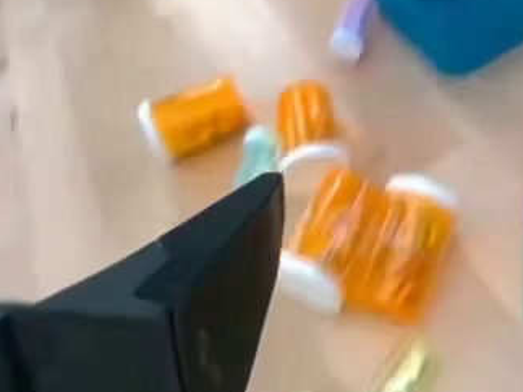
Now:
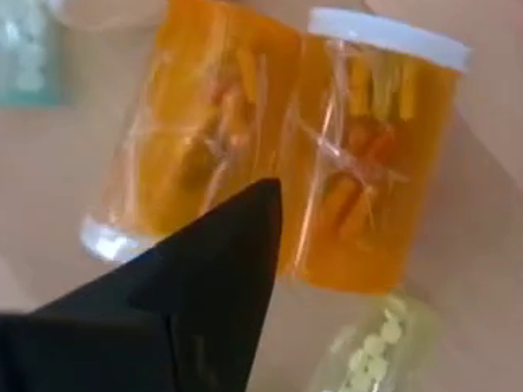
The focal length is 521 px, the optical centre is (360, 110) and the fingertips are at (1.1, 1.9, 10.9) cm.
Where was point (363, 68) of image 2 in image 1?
[402, 201]
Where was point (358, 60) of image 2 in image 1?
[401, 198]
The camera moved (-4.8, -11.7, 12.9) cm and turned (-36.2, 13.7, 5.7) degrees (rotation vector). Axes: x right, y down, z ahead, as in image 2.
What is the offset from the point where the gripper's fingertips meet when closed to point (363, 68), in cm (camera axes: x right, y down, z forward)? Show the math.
Same point in image 1: (402, 201)
Lens distortion: small
With the camera's turn undone = (402, 201) rotated by (36.2, -13.7, -5.7) degrees = (262, -148)
Disparity in y = -148 − 68 = -216 px
Pixels from centre = -148 − 110 = -258 px
Depth = (focal length × move down − pixels from centre × move ahead) ÷ disparity = (521 × (-11.7) − (-258) × 12.9) ÷ (-216) = (-6095.7 − (-3328.2)) ÷ (-216) = -2767.5 ÷ (-216) = 12.8 cm
Right of the camera = (x − centre x) × depth ÷ focal length = (363 − 360) × 12.8 ÷ 521 = 0.1 cm
Down from the camera = (y − centre y) × depth ÷ focal length = (68 − 110) × 12.8 ÷ 521 = -1.0 cm
Offset = (right, down, depth) − fingertips = (0.1, -1.0, 12.8) − (1.1, 1.9, 10.9) = (-1.0, -2.9, 1.9) cm
Would closing now pinch that exact spot? no
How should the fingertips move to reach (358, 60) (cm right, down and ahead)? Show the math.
Same point in image 1: (401, 198)
Lens distortion: small
With the camera's turn undone = (401, 198) rotated by (36.2, -13.7, -5.7) degrees = (260, -151)
Disparity in y = -151 − 60 = -211 px
Pixels from centre = -151 − 110 = -261 px
Depth = (focal length × move down − pixels from centre × move ahead) ÷ disparity = (521 × (-11.7) − (-261) × 12.9) ÷ (-211) = (-6095.7 − (-3366.9)) ÷ (-211) = -2728.8 ÷ (-211) = 12.9 cm
Right of the camera = (x − centre x) × depth ÷ focal length = (358 − 360) × 12.9 ÷ 521 = 0.0 cm
Down from the camera = (y − centre y) × depth ÷ focal length = (60 − 110) × 12.9 ÷ 521 = -1.2 cm
Offset = (right, down, depth) − fingertips = (0.0, -1.2, 12.9) − (1.1, 1.9, 10.9) = (-1.1, -3.1, 2.0) cm
Would closing now pinch that exact spot? no
